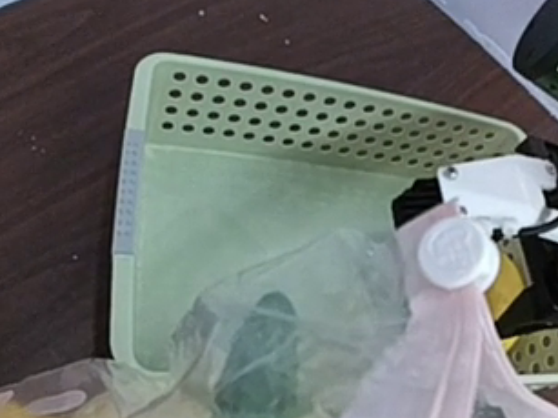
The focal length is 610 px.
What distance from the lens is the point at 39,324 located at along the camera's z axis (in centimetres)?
34.9

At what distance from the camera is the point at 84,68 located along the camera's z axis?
1.524 feet

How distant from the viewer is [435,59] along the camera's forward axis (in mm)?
602

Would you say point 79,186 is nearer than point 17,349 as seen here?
No

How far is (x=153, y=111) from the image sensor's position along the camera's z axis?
410 millimetres

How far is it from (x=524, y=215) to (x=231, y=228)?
0.656ft

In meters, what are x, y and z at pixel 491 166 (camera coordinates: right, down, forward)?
(0.113, -0.024, 0.313)

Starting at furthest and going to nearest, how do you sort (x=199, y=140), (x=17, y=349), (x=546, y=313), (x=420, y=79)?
(x=420, y=79)
(x=199, y=140)
(x=17, y=349)
(x=546, y=313)

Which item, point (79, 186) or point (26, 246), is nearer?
point (26, 246)

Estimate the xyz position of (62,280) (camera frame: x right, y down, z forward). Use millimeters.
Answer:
(-137, 41, 369)

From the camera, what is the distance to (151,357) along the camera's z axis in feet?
1.162

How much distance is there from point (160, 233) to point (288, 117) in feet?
0.387

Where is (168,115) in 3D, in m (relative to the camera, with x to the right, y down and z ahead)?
(-0.077, -0.065, 0.416)

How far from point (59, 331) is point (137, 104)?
0.462 feet

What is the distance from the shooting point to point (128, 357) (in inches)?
10.62

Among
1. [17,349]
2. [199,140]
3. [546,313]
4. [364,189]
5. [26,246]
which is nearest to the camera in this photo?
[546,313]

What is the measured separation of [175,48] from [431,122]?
8.70 inches

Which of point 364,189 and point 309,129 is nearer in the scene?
point 309,129

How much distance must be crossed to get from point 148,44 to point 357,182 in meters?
0.209

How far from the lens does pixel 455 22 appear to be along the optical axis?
2.136 feet

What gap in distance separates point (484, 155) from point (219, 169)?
0.210 metres

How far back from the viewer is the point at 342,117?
43.2 centimetres

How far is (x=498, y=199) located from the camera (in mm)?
297
